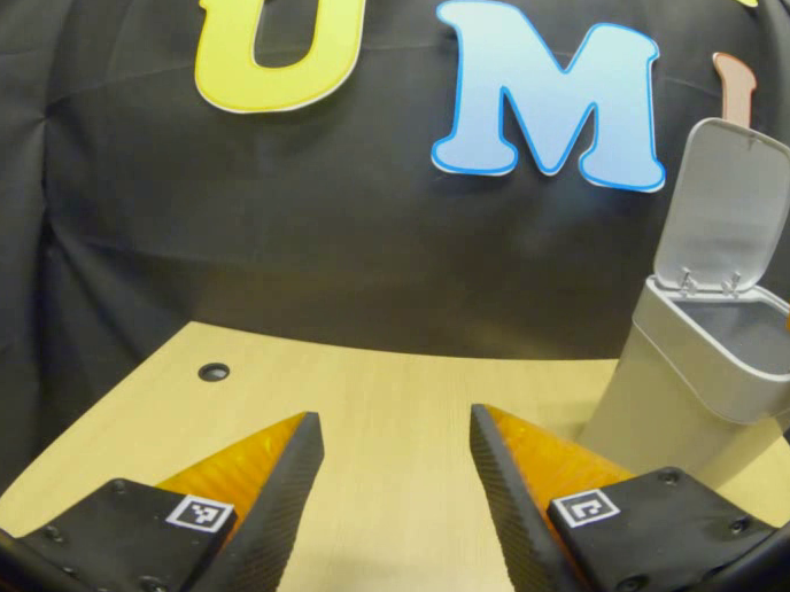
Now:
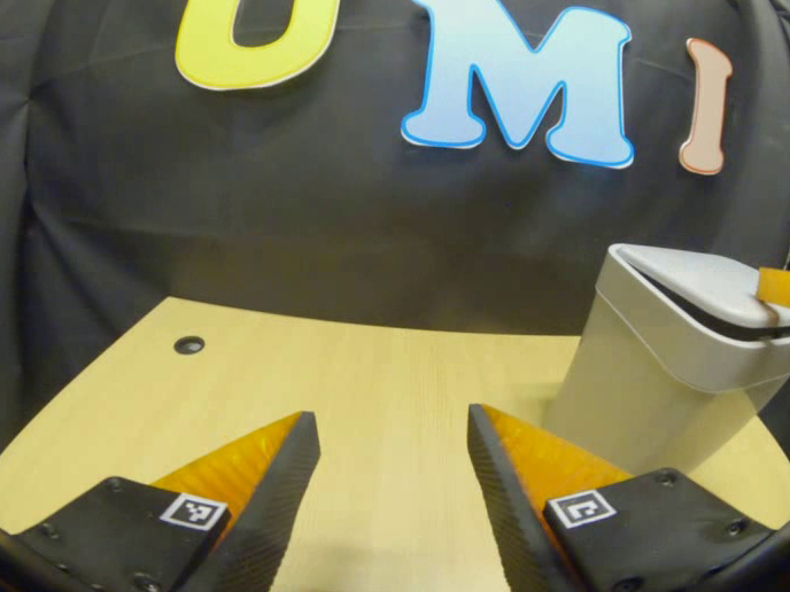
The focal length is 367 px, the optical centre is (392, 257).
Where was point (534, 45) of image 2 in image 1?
[564, 65]
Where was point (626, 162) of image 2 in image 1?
[657, 185]
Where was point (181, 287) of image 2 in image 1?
[205, 312]
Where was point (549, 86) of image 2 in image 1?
[580, 108]
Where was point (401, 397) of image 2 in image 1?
[431, 428]
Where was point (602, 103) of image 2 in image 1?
[633, 125]
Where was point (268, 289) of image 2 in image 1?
[294, 316]
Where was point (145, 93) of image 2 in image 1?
[165, 113]
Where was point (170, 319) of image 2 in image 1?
[194, 345]
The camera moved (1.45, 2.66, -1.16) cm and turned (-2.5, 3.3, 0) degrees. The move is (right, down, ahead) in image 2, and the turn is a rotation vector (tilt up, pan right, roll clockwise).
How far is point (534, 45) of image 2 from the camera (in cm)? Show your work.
Same point in image 1: (564, 65)
Lens distortion: too large to triangulate
Depth by eye ≈ 47.3 cm
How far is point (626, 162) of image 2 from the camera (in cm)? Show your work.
Same point in image 1: (657, 185)
Lens distortion: too large to triangulate
Depth by eye ≈ 53.2 cm
